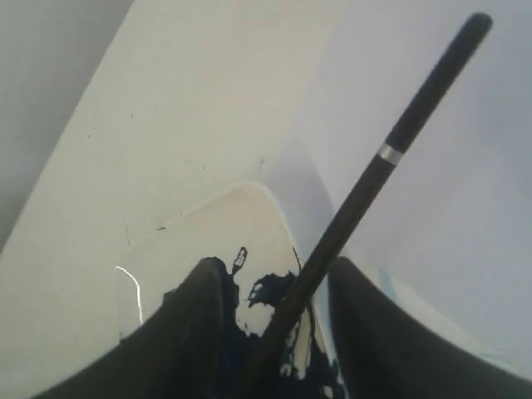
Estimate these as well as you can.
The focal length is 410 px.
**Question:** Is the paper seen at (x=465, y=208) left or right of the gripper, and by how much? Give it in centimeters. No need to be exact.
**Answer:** Around 9cm right.

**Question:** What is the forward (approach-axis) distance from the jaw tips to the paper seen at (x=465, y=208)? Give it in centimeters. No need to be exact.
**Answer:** Approx. 6cm.

